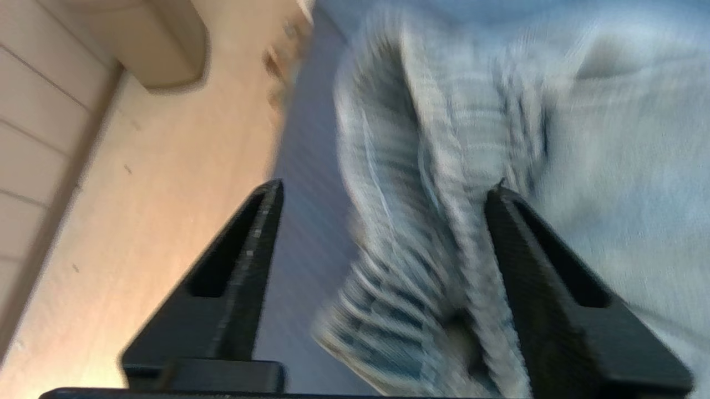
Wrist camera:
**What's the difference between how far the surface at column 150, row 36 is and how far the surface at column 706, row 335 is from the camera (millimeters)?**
659

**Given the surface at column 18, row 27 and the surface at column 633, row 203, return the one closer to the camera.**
surface at column 633, row 203

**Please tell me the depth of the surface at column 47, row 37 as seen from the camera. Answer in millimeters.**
770

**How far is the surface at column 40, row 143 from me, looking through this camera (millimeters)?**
815

